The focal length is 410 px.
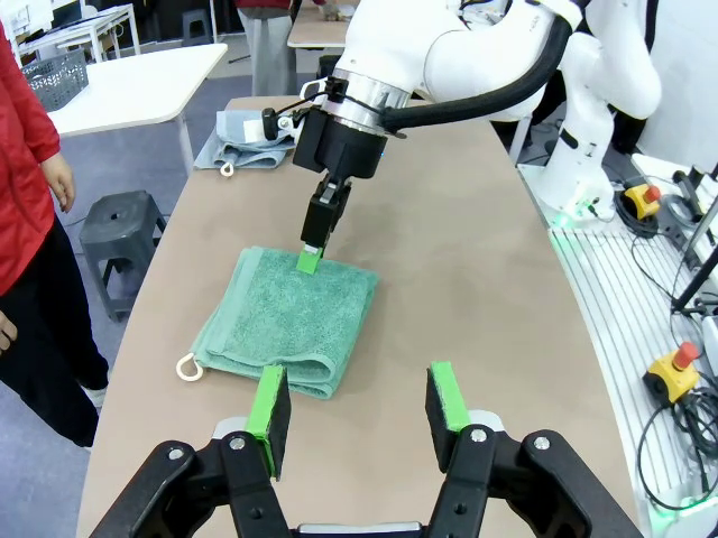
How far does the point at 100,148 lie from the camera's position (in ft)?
7.797

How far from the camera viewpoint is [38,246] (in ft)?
1.993

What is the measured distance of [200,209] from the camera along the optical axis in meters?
0.608

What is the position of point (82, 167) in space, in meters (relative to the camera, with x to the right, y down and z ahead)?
(-1.843, -0.731, 2.224)

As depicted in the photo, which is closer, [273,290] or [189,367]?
[189,367]

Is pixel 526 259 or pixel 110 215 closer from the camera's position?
pixel 526 259

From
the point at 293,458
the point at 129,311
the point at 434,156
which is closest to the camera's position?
the point at 293,458

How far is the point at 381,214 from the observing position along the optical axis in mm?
614

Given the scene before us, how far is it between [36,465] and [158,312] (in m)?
1.265

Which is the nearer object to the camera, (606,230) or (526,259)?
(526,259)

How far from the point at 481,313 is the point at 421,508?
10.01 inches

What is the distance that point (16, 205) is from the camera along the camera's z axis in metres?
0.536

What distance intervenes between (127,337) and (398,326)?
1.105 feet

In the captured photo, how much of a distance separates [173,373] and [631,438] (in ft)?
2.230

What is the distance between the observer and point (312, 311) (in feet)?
1.598

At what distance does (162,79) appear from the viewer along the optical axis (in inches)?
39.45

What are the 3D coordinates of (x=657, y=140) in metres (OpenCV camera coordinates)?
(2.217, -1.002, 2.294)

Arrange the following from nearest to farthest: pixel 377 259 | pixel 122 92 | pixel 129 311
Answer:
pixel 377 259 → pixel 122 92 → pixel 129 311

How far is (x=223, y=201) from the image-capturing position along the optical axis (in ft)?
2.037

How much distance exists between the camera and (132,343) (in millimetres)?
442

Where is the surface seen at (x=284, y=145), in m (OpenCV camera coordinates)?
(-0.131, -0.236, 0.699)

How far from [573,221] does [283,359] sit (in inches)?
28.84

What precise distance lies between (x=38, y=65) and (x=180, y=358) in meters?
1.177
